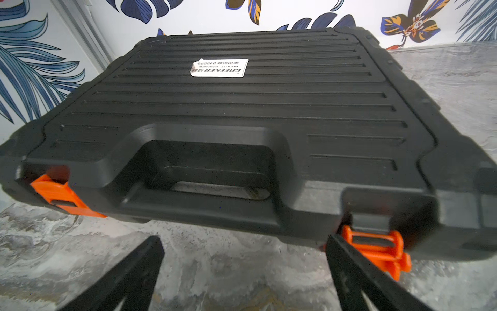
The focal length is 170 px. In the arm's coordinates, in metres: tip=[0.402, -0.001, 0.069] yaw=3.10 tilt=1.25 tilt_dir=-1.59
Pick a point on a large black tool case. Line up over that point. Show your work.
Large black tool case: pixel (241, 107)
Where the gripper would land: (249, 271)
Error right in the picture: about -0.001 m
Error up in the picture: about 0.093 m
Picture right, in the arm's axes = (cos(yaw), sin(yaw)) = (cos(3.10), sin(3.10)) = (-0.999, 0.042)
Picture up, in the arm's axes = (-sin(yaw), cos(yaw)) = (-0.042, -0.999)
Move = error right * picture right + error up * picture up = -0.001 * (-0.999, 0.042) + 0.093 * (-0.042, -0.999) = (-0.003, -0.093) m
Target = tip + move = (0.402, -0.001) + (-0.003, -0.093) = (0.399, -0.094) m
Length of the move = sqrt((-0.003)^2 + (-0.093)^2) = 0.093 m
Lined up already (within 0.02 m)? 0.093 >= 0.02, so no
